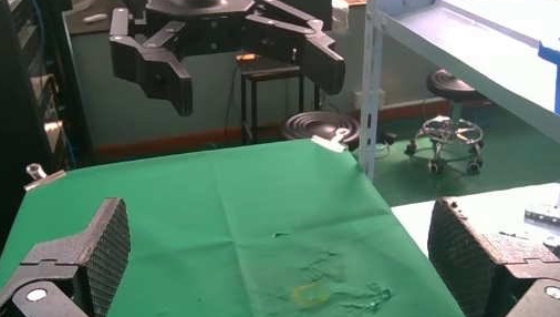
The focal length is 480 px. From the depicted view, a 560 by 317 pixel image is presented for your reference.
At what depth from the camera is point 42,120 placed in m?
1.838

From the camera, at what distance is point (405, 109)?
2924 millimetres

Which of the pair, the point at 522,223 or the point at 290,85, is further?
the point at 290,85

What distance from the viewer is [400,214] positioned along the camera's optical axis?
0.907m

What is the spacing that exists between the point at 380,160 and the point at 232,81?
888 millimetres

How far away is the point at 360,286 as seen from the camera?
2.042ft

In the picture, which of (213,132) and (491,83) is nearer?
(491,83)

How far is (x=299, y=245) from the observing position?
69.7cm

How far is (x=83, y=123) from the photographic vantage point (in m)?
2.339

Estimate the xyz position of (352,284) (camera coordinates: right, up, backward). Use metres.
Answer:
(0.093, -0.164, -0.625)

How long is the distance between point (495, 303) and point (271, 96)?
2.580 metres

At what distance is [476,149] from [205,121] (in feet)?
4.694

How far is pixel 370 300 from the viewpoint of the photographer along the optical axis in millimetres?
598

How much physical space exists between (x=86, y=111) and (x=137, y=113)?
0.264m

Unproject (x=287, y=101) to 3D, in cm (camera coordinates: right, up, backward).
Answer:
(3.4, 31.2, -270.2)

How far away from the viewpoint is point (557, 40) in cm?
39.5

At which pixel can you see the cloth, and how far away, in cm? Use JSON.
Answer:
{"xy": [223, 246], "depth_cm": 69.5}

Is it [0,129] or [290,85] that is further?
[290,85]
